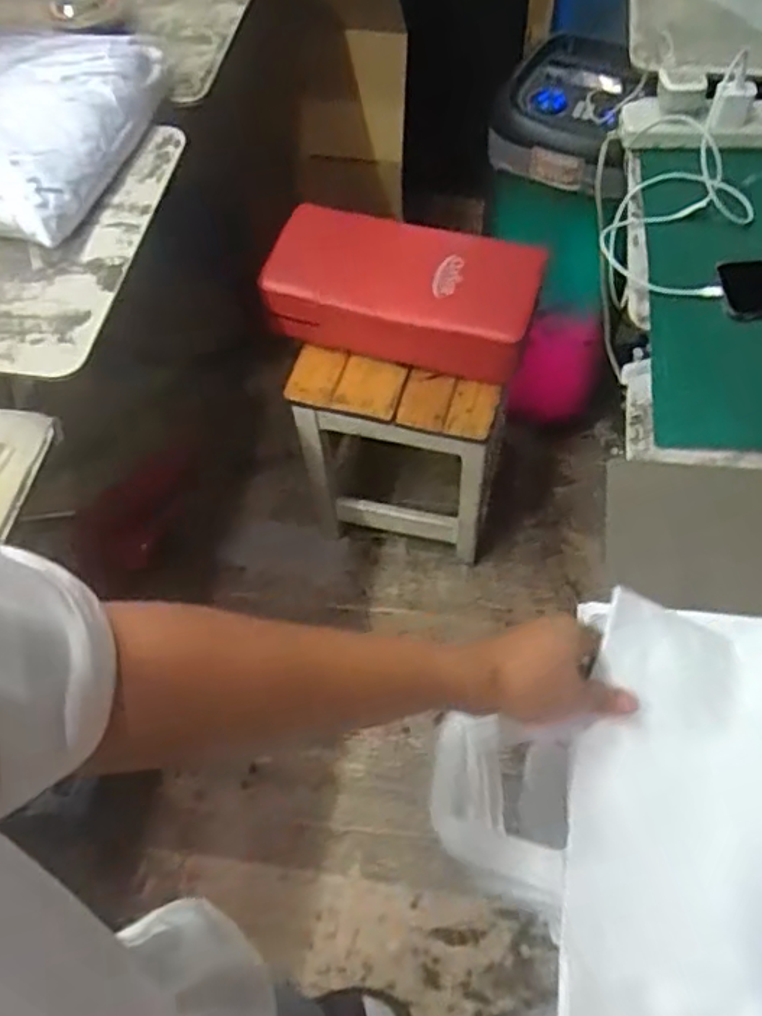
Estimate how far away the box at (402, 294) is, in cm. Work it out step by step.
Edges: (264, 266), (533, 319)
Physical span ≈ 41.0 cm
Span in pixels = √((533 − 264)² + (319 − 266)²) = 274 px
Focal length ≈ 820 px
Distance from the camera = focal length × physical span / span in pixels = 820 × 41.0 / 274 = 122.7 cm
